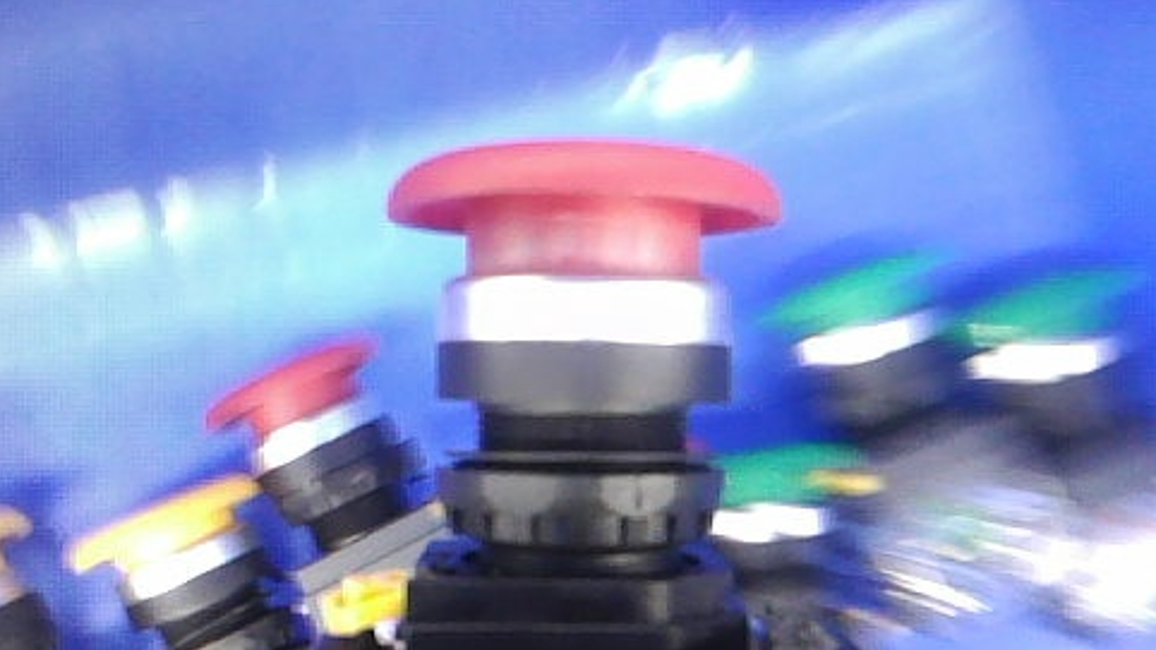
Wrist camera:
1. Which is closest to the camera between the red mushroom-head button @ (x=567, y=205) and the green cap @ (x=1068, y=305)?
The red mushroom-head button
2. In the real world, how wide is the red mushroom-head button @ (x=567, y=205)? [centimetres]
1.2 centimetres
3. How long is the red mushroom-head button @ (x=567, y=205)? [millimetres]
37 millimetres
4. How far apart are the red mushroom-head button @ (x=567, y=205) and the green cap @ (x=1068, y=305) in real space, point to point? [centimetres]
19.3 centimetres
